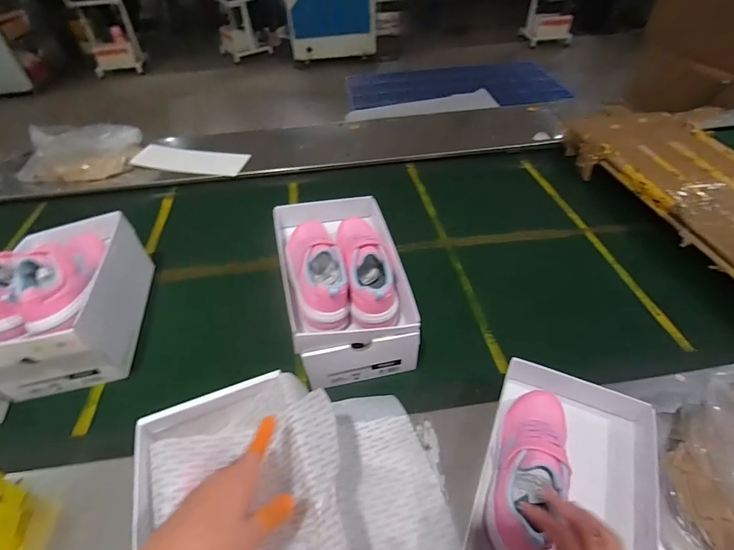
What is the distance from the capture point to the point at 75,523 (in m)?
0.525

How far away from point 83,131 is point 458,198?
119.6 cm

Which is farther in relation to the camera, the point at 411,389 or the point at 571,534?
the point at 411,389

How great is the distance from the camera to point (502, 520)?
45.1 centimetres

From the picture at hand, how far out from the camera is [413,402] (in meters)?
0.624

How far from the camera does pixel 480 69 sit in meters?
2.088

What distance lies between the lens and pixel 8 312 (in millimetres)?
566

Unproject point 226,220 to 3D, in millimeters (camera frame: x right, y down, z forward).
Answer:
(-360, -139, 983)

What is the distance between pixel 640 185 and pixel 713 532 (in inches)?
30.34

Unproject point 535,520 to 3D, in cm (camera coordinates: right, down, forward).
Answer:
(15.9, 23.0, 36.0)

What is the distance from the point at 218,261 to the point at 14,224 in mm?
680

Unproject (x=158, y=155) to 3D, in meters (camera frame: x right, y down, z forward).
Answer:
(-0.647, -0.373, 1.194)

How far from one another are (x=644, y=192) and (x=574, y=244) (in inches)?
8.14

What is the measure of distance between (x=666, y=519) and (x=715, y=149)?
1011mm

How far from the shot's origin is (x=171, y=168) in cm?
120.5

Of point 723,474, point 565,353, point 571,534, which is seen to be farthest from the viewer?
point 565,353

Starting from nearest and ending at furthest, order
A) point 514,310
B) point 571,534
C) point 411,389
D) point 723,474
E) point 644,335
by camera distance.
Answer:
point 571,534 → point 723,474 → point 411,389 → point 644,335 → point 514,310

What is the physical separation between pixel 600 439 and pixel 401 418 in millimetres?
296

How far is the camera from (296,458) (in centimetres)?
45.4

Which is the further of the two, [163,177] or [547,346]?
[163,177]

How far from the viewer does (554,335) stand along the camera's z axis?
101.1 centimetres

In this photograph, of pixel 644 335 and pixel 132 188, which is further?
pixel 132 188

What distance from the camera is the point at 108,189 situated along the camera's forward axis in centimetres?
114.3
